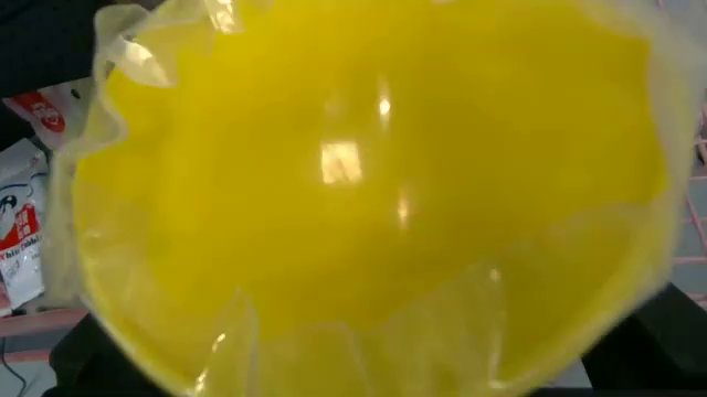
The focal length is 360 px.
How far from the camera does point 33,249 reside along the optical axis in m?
0.524

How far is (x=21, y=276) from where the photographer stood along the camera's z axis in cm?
53.8

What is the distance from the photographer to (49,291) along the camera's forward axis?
52.6 cm

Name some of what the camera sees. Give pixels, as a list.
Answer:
- yellow lid [376,188]

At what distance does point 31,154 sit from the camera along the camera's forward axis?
0.551 m

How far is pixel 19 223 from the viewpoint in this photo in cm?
53.5
